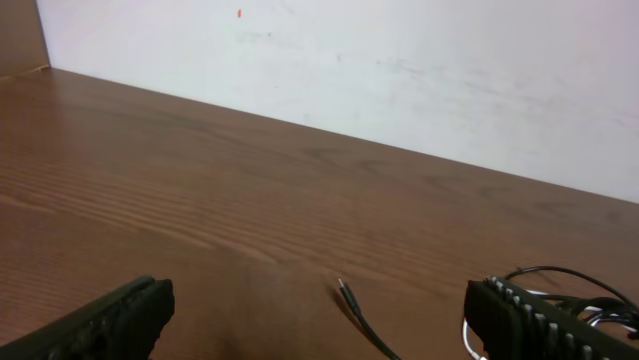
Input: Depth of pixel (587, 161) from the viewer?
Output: 581 mm
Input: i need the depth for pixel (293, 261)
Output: 320 mm
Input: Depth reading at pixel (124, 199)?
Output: 342 mm
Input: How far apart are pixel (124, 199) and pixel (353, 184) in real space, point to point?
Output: 282 mm
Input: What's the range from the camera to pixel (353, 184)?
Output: 461 mm
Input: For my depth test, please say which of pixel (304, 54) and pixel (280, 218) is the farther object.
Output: pixel (304, 54)
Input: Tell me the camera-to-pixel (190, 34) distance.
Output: 542 mm
